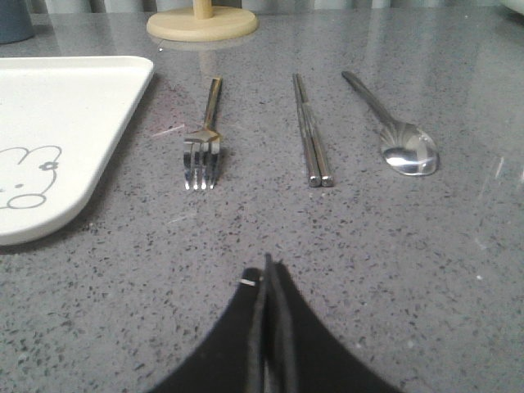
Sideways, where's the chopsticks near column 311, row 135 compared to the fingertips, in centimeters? Something like 3.2 centimeters right.
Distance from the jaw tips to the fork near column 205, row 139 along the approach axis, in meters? Estimated 0.161 meters.
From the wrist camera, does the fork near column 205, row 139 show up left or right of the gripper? Left, I think.
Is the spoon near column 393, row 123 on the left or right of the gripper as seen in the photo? Right, I think.
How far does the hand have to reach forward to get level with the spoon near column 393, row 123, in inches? 8.1 inches.
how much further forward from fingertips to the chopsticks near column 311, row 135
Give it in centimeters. Around 18.2 centimeters to go.
